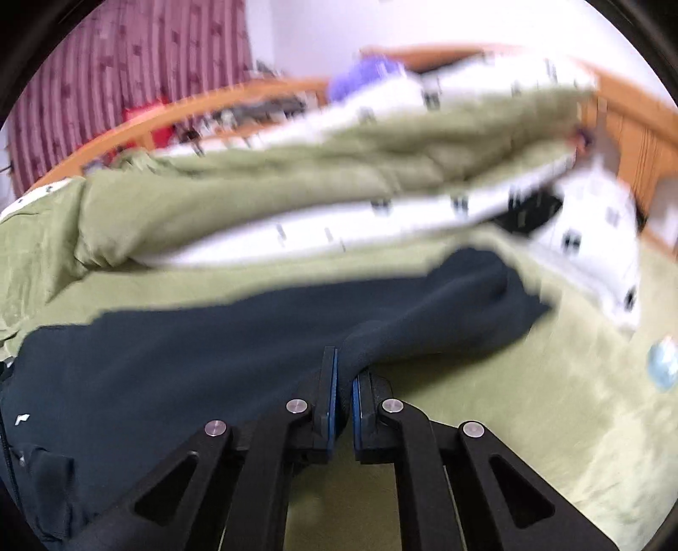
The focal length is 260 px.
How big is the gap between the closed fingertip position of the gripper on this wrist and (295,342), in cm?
6.9

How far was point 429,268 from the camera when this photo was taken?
0.878 ft

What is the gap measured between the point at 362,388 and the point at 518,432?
12.8 cm

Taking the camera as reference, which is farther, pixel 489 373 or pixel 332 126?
pixel 332 126

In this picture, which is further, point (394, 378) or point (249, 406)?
point (394, 378)

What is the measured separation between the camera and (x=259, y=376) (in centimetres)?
16.3

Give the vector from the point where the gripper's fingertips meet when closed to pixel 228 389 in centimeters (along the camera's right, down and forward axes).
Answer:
(-7.8, 3.0, 2.3)

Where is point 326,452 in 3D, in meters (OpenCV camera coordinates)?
(-0.005, 0.048, 0.066)

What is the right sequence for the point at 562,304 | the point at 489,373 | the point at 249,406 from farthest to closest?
1. the point at 562,304
2. the point at 489,373
3. the point at 249,406

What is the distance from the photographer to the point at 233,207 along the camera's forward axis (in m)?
0.268

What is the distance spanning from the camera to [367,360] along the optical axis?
11.9 cm

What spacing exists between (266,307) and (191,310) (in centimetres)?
7.7

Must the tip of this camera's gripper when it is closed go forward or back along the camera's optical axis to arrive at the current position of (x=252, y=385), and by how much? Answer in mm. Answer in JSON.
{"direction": "forward", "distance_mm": 28}

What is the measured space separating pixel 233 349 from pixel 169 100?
2114 mm

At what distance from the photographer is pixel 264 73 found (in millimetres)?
1262

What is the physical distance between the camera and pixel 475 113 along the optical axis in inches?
10.10

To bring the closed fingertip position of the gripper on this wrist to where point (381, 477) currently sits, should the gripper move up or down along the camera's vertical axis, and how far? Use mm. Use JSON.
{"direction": "down", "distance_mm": 71}

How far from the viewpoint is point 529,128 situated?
0.264m

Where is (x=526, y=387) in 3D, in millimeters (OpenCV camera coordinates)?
(137, 74, 151)

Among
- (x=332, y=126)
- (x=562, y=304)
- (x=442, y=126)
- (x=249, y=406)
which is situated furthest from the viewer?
(x=332, y=126)

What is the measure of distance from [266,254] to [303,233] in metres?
0.048

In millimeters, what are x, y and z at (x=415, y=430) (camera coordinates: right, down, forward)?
(21, 42, 67)

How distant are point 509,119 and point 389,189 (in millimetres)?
211

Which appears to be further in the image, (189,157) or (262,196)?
(189,157)

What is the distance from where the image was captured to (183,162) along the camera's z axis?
1.087 feet

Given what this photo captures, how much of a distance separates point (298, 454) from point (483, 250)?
0.255 metres

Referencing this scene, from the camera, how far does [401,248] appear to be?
0.978 feet
